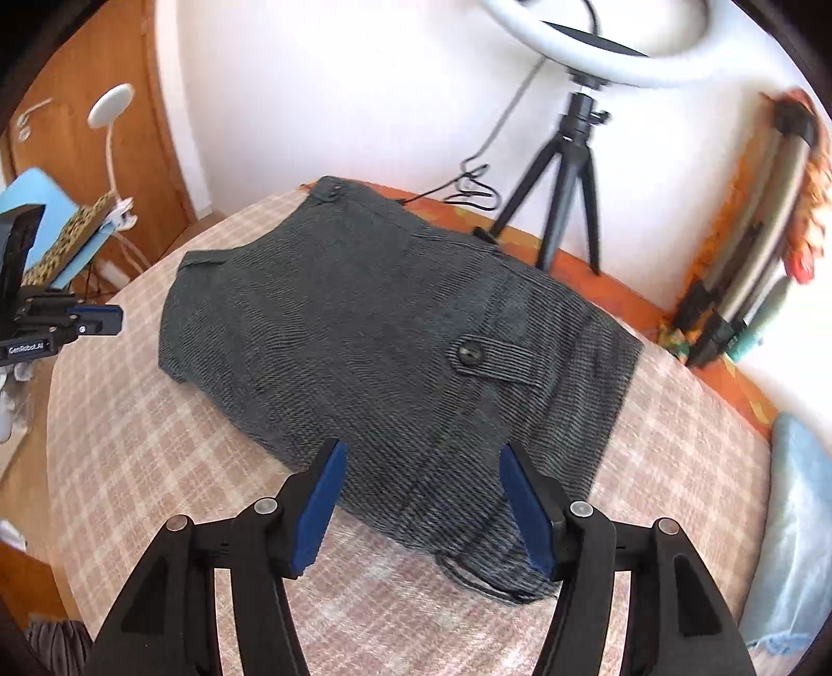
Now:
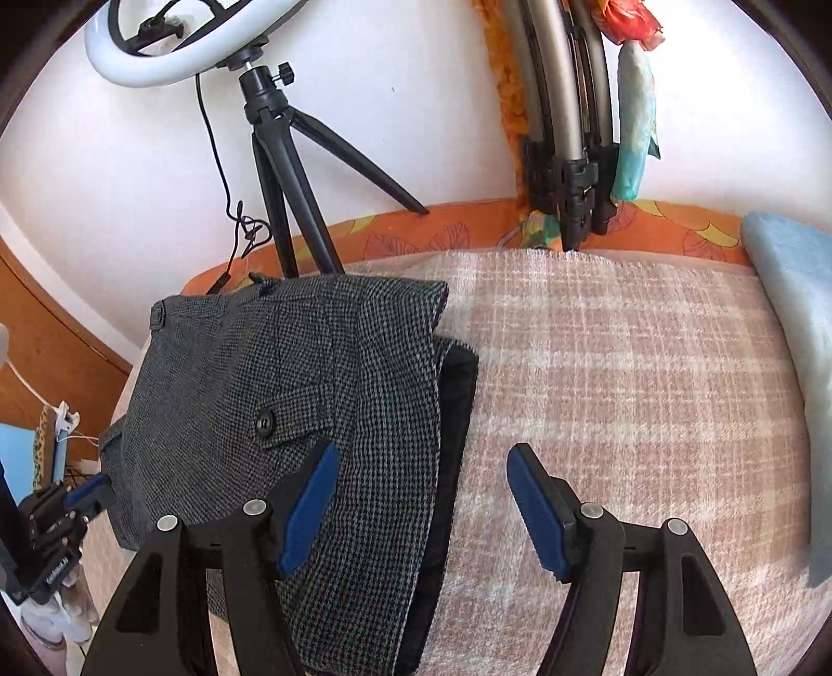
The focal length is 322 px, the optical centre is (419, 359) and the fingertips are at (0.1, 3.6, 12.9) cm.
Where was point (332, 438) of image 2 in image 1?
[536, 395]
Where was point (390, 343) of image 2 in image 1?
[603, 359]
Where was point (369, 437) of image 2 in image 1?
[567, 408]
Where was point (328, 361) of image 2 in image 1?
[544, 341]
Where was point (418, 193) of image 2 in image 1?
[604, 259]
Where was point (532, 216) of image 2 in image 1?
[677, 332]
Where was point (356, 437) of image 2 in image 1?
[556, 403]
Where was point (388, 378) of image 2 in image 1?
[591, 379]
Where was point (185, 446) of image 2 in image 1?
[337, 321]
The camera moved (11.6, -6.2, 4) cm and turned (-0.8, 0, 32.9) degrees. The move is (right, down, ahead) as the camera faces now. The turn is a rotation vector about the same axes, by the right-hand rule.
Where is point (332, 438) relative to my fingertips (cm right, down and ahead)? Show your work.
In image 1: (536, 395)
Lens distortion: small
Corrected for the turn = (536, 395) rotated by (0.8, 0, -32.9) degrees = (536, 321)
Disparity in x = 536 − 332 = 204 px
Pixels from centre = 536 − 419 = 117 px
Depth = (focal length × move right − pixels from centre × move ahead) / disparity = (322 × 11.6 − 117 × 4) / 204 = (3735.2 − 468) / 204 = 3267.2 / 204 = 16.0 cm
Right of the camera ≈ -4.5 cm
Down from the camera ≈ 4.1 cm
From the fingertips = (right, down, depth) − fingertips = (-4.5, 4.1, 16.0) − (0.1, 3.6, 12.9) = (-4.6, 0.5, 3.1) cm
Between the fingers? no
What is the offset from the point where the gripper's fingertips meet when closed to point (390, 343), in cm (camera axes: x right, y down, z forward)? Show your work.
In image 1: (603, 359)
Lens distortion: too large to triangulate
Depth ≈ 15.0 cm
Right of the camera = (x − centre x) × depth / focal length = (390 − 419) × 15.0 / 322 = -1.4 cm
Down from the camera = (y − centre y) × depth / focal length = (343 − 359) × 15.0 / 322 = -0.7 cm
From the fingertips = (right, down, depth) − fingertips = (-1.4, -0.7, 15.0) − (0.1, 3.6, 12.9) = (-1.5, -4.3, 2.1) cm
Between the fingers? no
